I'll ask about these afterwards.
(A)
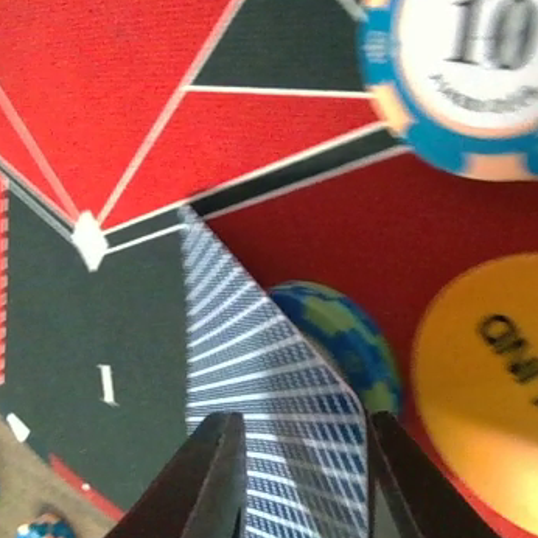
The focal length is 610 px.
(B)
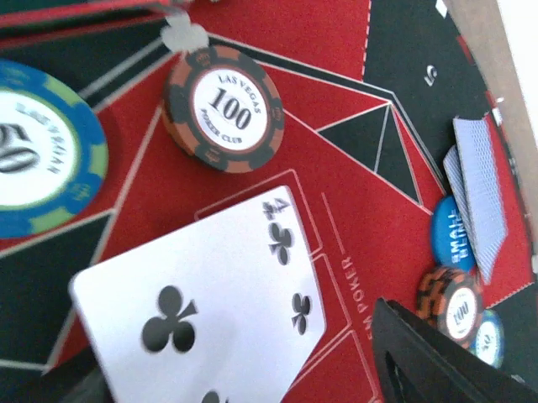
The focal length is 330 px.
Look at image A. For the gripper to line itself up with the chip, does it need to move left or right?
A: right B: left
A

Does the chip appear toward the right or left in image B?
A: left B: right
A

